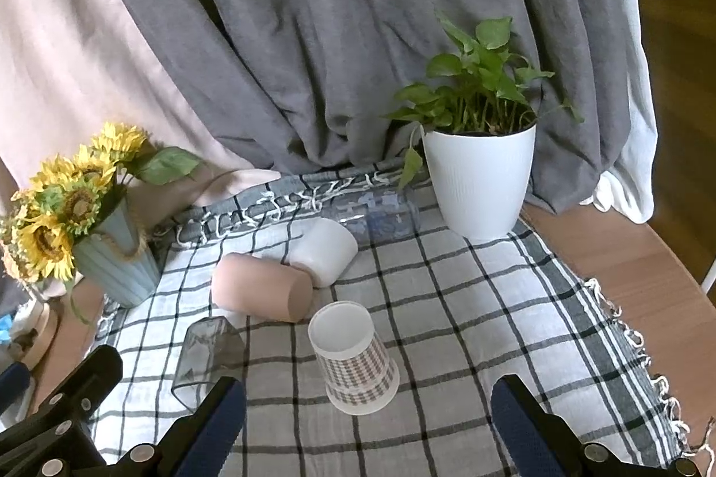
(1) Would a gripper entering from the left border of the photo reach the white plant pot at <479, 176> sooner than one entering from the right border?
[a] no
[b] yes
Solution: [a] no
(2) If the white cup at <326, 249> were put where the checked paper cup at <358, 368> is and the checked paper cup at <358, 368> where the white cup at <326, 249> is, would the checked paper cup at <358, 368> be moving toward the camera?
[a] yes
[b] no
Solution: [b] no
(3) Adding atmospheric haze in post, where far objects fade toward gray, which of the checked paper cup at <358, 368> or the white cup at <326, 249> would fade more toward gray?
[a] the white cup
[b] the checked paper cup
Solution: [a] the white cup
